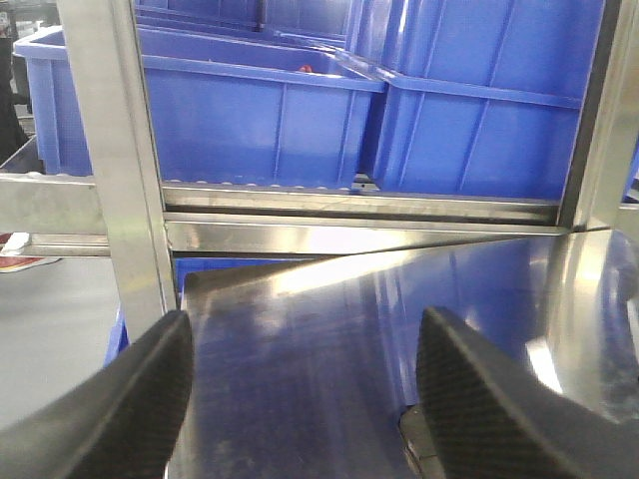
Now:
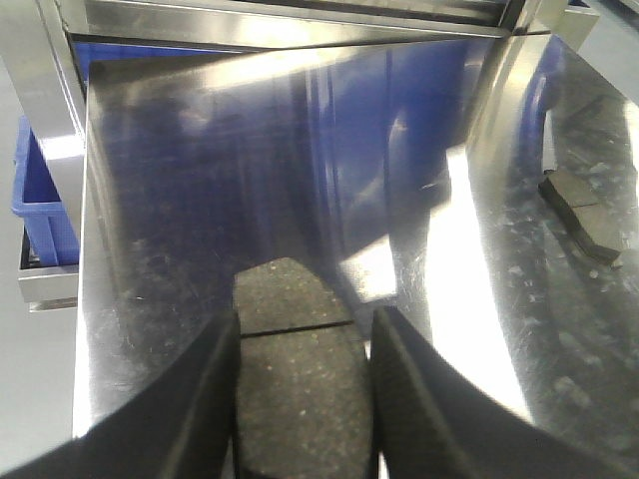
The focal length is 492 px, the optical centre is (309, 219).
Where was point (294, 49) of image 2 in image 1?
[363, 254]
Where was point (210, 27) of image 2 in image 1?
[288, 239]
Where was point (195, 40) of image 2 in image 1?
[276, 251]
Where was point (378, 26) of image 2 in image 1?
[440, 231]
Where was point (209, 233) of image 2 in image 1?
[291, 433]
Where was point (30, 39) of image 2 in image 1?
[140, 257]
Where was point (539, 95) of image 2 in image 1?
[615, 287]
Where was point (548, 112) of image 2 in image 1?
[629, 303]
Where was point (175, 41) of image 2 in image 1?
[258, 252]
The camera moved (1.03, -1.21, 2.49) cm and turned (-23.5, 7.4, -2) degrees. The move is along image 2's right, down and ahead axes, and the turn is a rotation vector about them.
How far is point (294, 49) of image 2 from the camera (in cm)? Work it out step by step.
Match in image 1: (363, 254)
Lens distortion: small
Corrected for the turn = (363, 254) rotated by (23.5, -7.4, 2) degrees = (302, 46)
Parallax in x = 302 - 294 = 8 px, too small to triangulate
Depth by eye: about 59.9 cm
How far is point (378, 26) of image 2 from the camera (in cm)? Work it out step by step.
Match in image 1: (440, 231)
Lens distortion: small
Corrected for the turn = (440, 231) rotated by (23.5, -7.4, 2) degrees = (383, 25)
Parallax in x = 383 - 378 = 5 px, too small to triangulate
Depth by eye: about 62.1 cm
